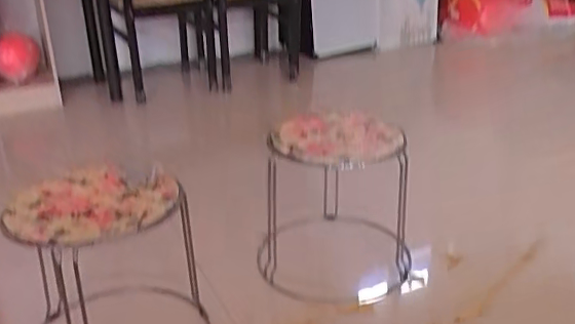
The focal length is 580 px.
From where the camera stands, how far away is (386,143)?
1.298 metres

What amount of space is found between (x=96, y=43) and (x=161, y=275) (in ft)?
5.359

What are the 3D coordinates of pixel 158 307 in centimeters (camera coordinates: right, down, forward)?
(-28.5, 32.1, 128.6)

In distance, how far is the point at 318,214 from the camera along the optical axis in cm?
162.4

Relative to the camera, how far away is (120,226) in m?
0.903

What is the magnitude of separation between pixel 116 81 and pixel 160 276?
1643 millimetres

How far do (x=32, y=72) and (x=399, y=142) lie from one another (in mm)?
1737

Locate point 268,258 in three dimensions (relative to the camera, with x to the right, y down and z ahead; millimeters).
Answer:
(-44, 226, 1356)

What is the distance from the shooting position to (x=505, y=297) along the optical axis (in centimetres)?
134.7

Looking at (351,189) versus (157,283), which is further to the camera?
(351,189)

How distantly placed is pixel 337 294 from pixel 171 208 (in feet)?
1.536

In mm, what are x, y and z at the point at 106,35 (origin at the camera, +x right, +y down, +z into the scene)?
(-797, -558, 2558)

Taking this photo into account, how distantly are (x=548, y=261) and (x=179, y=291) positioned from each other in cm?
87.0

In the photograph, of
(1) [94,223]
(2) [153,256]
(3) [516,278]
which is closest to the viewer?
(1) [94,223]

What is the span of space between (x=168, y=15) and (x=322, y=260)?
5.025ft

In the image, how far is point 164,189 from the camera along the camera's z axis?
1.015 meters

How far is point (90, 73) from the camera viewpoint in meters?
2.771

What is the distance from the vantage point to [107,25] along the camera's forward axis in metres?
2.453

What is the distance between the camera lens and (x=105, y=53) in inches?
102.89

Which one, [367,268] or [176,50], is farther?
[176,50]

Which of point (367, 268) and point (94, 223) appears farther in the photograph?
point (367, 268)

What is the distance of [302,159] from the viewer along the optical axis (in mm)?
1204

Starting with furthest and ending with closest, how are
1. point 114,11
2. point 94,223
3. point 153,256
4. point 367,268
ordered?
point 114,11 → point 367,268 → point 153,256 → point 94,223
